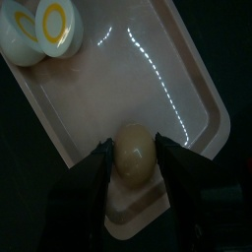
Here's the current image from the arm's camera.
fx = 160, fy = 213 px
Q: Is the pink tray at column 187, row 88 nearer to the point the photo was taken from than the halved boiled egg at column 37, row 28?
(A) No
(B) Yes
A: A
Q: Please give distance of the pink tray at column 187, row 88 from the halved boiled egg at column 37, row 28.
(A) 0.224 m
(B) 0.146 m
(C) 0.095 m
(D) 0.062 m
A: B
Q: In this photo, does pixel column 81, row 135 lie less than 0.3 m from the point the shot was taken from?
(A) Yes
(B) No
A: A
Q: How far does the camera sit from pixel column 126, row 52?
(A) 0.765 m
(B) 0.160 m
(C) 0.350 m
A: B
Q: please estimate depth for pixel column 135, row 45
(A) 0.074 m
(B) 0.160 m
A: B
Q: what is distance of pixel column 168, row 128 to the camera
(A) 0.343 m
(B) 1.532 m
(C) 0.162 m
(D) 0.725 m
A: C
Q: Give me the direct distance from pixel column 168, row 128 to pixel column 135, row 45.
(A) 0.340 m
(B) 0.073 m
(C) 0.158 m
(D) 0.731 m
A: B
